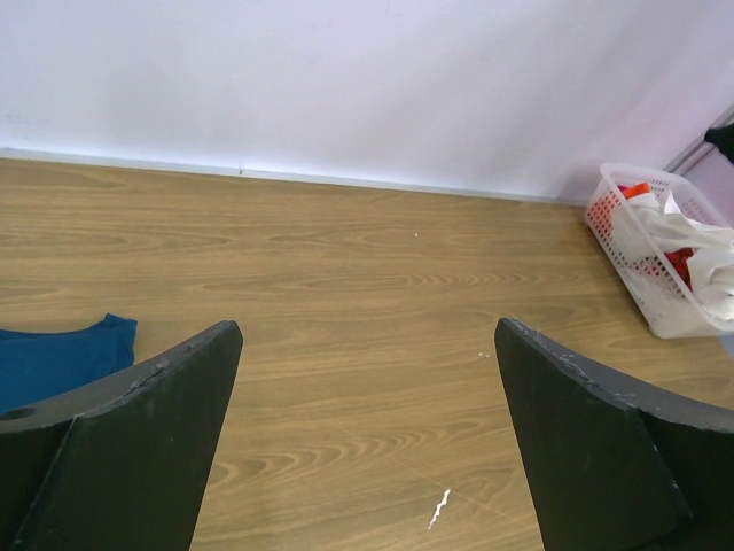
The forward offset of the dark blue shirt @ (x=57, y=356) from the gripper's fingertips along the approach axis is 12.2 cm.
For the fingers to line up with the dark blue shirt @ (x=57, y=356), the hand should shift 28.8 cm to the left.
